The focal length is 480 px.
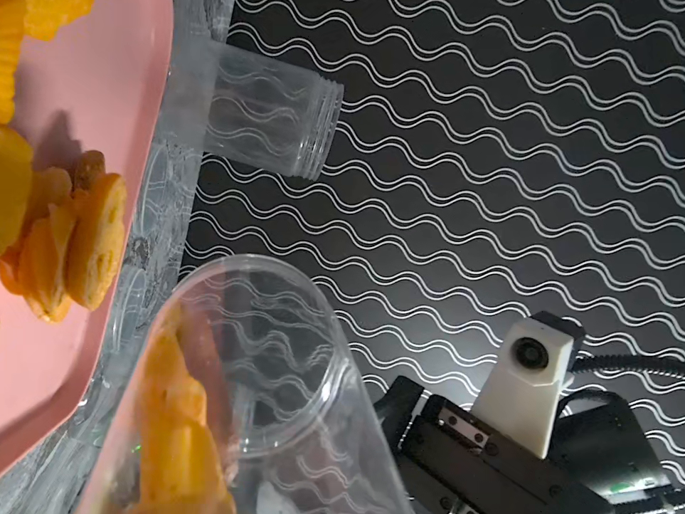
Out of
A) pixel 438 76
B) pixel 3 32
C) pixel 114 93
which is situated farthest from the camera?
pixel 438 76

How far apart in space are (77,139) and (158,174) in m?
0.203

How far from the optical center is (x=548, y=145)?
73.3 centimetres

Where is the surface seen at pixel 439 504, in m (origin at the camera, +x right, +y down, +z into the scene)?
(0.060, 0.152, 0.323)

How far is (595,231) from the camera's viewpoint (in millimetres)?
764

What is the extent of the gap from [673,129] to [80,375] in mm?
788

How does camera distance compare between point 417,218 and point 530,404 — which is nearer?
point 530,404

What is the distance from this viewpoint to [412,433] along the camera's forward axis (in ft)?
1.148

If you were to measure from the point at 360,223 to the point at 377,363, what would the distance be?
0.210 metres

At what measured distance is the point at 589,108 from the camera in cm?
73.0

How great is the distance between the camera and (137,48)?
0.241 m

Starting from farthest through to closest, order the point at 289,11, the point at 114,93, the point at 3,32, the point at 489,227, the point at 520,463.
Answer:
the point at 489,227 > the point at 289,11 > the point at 520,463 > the point at 114,93 > the point at 3,32

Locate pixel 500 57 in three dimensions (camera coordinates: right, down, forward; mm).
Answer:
(193, -239, 702)

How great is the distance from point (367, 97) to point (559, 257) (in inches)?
13.73

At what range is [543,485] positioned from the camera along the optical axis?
299 millimetres

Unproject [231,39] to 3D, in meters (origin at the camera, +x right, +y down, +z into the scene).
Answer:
(-0.153, -0.269, 0.640)

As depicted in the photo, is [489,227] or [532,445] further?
[489,227]

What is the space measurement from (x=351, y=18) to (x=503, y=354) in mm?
485

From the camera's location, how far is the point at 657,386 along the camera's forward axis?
2.691 ft

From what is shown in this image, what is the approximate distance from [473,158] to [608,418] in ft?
1.371

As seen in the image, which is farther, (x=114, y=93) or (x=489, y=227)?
(x=489, y=227)

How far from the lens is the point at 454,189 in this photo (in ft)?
2.391

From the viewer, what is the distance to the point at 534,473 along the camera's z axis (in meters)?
0.305
